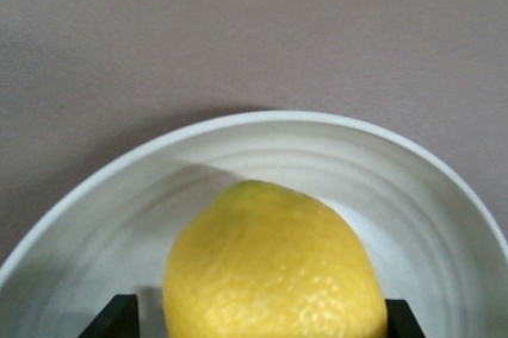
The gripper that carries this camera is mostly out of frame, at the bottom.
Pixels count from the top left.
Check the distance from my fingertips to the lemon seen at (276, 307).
About 5.8 cm
